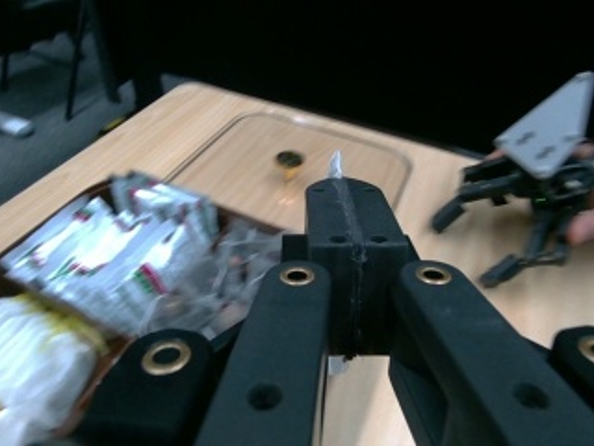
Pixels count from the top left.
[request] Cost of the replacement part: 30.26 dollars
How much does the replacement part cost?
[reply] The replacement part costs 30.26 dollars.
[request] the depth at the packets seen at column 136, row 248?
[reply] 0.3 m
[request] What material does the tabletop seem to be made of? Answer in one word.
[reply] Wood
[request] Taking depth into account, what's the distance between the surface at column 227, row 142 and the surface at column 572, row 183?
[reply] 0.4 m
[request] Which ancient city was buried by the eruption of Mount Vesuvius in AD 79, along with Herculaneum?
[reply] Pompeii
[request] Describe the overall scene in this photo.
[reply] A black gripper reaches over a light-coloured table, with a box of packets and plastic bags to the left and a small gold and dark object on a clear tray or sheet beyond it. On the right, a hand is partly visible by another black device with a pale, flat plate. The background is dark, with a grey floor and some furniture legs at the upper left.
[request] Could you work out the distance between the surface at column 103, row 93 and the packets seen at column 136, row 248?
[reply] 1.9 m
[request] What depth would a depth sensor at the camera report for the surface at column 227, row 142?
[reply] 0.5 m
